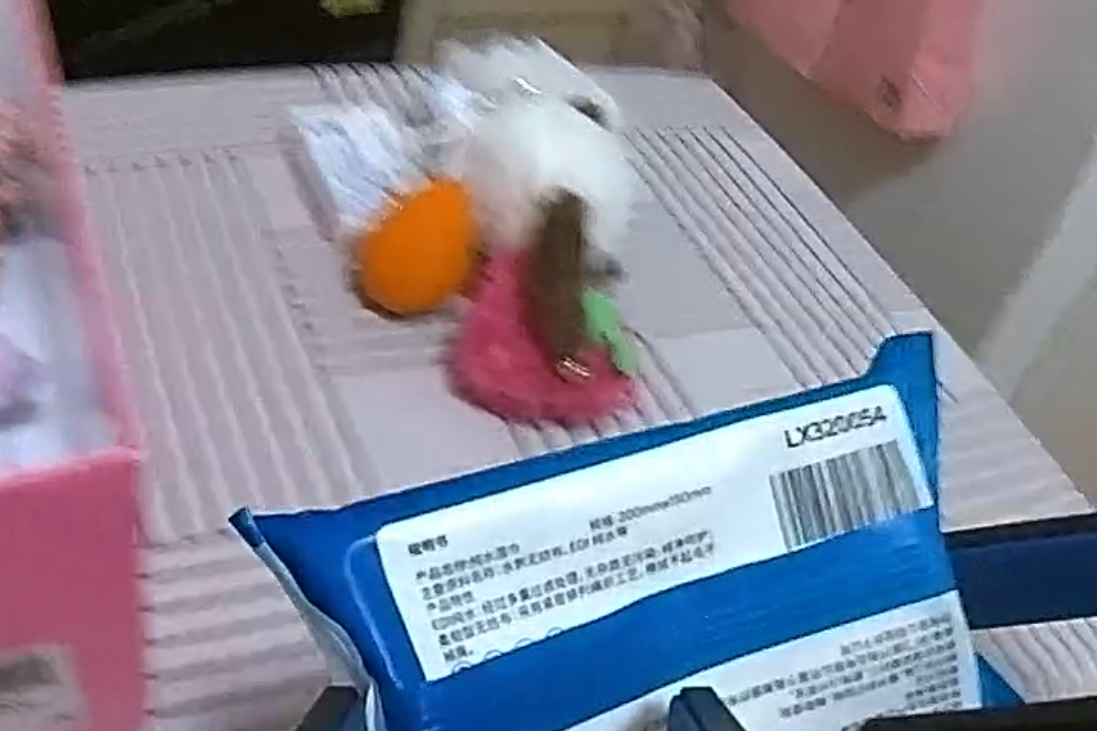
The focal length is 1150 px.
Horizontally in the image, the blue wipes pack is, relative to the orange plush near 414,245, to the right.
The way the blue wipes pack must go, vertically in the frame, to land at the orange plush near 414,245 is up.
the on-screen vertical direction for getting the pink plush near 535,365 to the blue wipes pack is down
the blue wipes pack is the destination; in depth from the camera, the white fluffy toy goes closer
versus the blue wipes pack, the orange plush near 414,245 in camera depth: farther
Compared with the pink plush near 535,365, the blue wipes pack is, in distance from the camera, closer.
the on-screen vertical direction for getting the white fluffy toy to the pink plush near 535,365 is down
